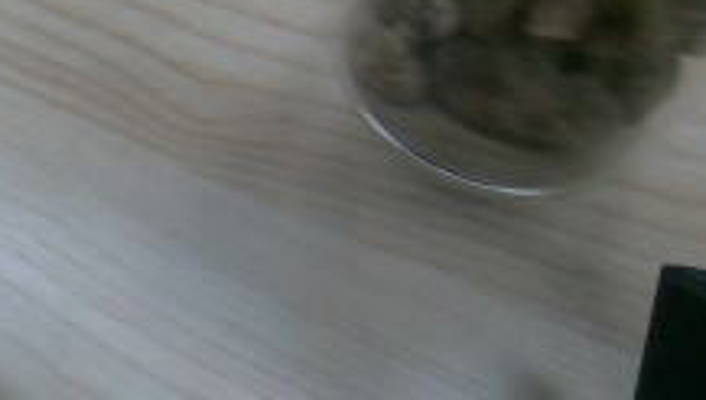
camera range to point [278, 271] (cm): 11.0
camera range to point [652, 108] (cm): 12.4
point [30, 118] camera range (cm): 11.6
point [92, 170] depth (cm): 11.3
